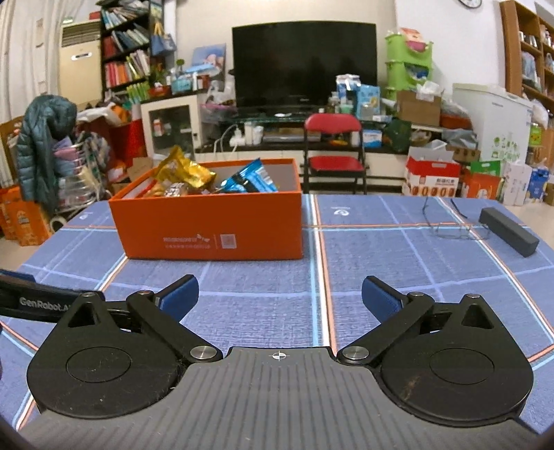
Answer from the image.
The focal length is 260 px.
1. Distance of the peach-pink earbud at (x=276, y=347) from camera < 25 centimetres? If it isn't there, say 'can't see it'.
can't see it
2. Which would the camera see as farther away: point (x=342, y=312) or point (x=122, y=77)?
point (x=122, y=77)
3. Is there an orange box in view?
yes
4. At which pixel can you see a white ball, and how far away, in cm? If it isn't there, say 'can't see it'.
can't see it
